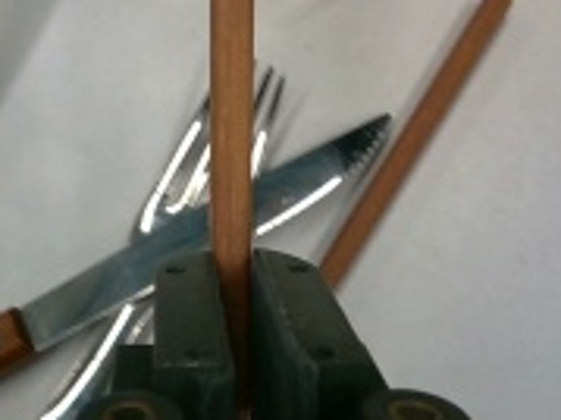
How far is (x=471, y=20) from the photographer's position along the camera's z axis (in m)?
0.201

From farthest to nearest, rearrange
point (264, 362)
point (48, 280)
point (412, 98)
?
1. point (412, 98)
2. point (48, 280)
3. point (264, 362)

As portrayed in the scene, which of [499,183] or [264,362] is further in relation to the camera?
[499,183]

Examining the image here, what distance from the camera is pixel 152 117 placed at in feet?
0.612

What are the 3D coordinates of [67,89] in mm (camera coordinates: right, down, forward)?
(-60, -34, 187)

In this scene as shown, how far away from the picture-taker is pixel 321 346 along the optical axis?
0.247ft

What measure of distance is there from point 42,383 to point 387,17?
137 mm

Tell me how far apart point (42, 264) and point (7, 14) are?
75 mm

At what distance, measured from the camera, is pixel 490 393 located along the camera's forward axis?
0.174 meters

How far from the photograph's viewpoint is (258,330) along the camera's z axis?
0.295ft

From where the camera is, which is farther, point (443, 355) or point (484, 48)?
point (484, 48)

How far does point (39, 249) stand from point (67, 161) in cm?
2.5

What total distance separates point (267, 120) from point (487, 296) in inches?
2.87

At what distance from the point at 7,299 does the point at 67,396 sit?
3.0 cm

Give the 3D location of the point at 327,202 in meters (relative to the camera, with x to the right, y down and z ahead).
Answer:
(0.012, -0.002, 0.185)

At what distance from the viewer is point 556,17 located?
0.675 ft

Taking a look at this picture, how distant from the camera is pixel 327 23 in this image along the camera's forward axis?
19.9 cm

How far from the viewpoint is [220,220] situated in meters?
0.093

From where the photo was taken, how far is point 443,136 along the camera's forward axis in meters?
0.193

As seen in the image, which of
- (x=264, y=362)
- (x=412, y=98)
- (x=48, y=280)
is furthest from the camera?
(x=412, y=98)

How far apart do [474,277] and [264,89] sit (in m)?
0.074

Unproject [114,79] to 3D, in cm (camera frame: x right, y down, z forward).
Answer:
(-4.7, -3.6, 18.9)

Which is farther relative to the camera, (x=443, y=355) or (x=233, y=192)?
(x=443, y=355)
